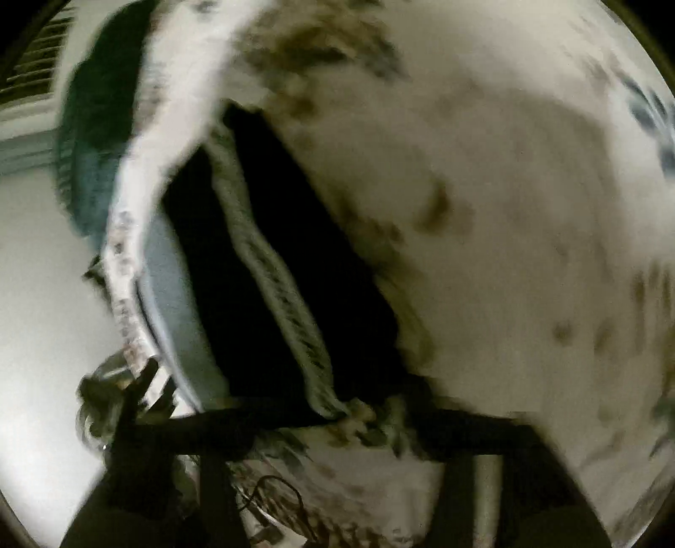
Pixel (351, 466) vs pixel (197, 120), which is nearer the lens? Answer: pixel (351, 466)
Find the distance between pixel (384, 278) and the camera. Answer: 14.3 centimeters
Tell me the distance from the camera to pixel (410, 123). Answer: 11.7 centimeters
How much distance separates the camera from pixel (307, 160)? Answer: 15.7 centimeters
distance camera pixel (326, 197) Answer: 15.4 centimeters
